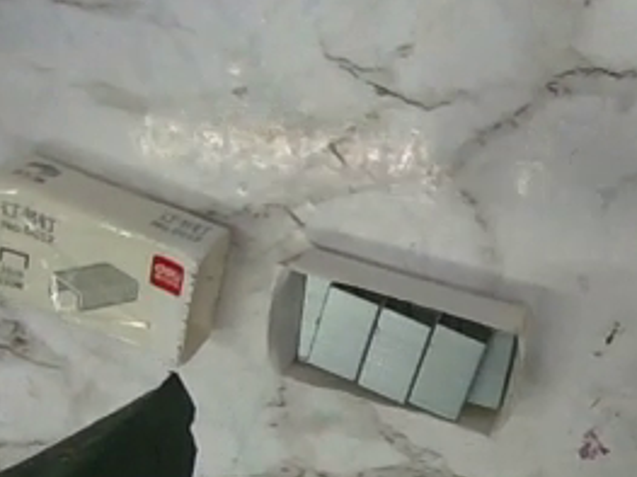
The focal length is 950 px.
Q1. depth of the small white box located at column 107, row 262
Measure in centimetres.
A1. ~23.2 centimetres

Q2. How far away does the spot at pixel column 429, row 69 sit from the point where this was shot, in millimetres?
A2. ~203 millimetres

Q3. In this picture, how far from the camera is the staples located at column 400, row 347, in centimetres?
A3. ~21.6 centimetres

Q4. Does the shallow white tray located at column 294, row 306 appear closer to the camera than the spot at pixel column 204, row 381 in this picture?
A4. yes

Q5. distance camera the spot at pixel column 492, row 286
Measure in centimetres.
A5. ~21.6 centimetres

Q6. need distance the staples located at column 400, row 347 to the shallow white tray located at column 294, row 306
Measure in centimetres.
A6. ~2.6 centimetres

